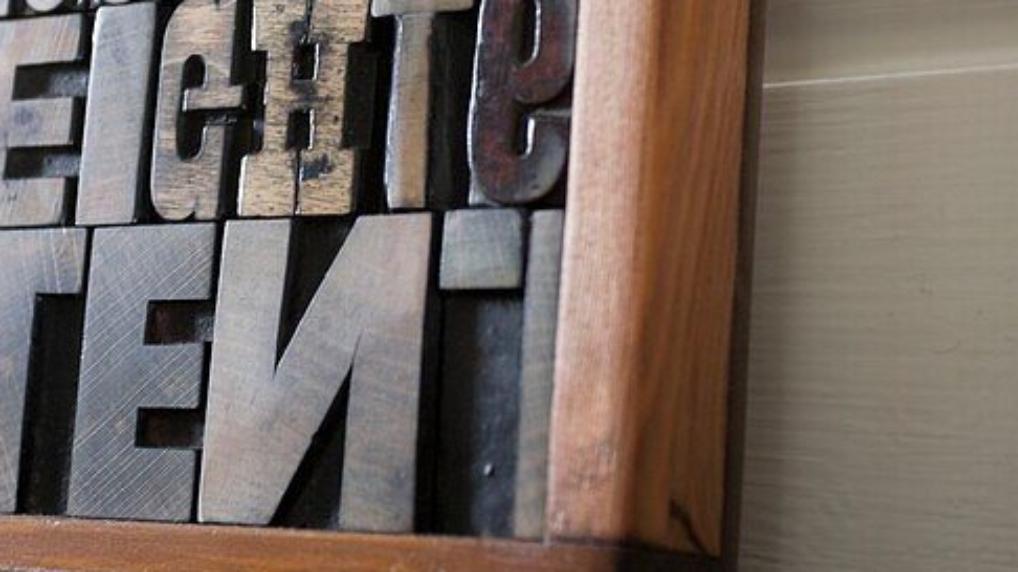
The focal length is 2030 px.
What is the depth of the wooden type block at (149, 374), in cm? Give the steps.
Edges: (153, 225), (129, 521)
Real span ~ 6.1 cm
Apparent span = sqrt((153 - 129)**2 + (521 - 225)**2) = 297 px
Distance = focal length * real span / apparent span = 2030 * 6.1 / 297 = 41.7 cm
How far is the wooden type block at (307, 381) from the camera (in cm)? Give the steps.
Edges: (364, 217), (364, 533)
Real span ~ 6.1 cm
Apparent span = 533 - 217 = 316 px
Distance = focal length * real span / apparent span = 2030 * 6.1 / 316 = 39.2 cm
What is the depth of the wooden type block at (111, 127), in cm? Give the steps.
Edges: (126, 5), (106, 226)
Real span ~ 4.8 cm
Apparent span = sqrt((126 - 106)**2 + (226 - 5)**2) = 222 px
Distance = focal length * real span / apparent span = 2030 * 4.8 / 222 = 43.9 cm
